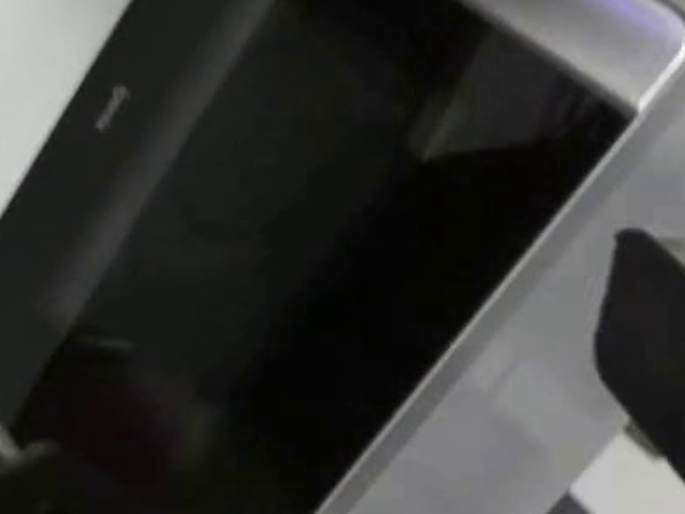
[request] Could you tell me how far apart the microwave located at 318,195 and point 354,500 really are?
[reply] About 0.126 meters.
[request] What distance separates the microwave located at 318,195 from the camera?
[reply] About 0.558 meters.
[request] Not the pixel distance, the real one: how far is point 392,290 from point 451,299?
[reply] About 0.026 meters.
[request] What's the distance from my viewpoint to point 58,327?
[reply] About 0.633 meters.
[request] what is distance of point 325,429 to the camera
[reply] About 0.543 meters.
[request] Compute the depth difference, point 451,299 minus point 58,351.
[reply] About -0.112 meters.
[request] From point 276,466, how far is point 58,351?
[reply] About 0.142 meters.
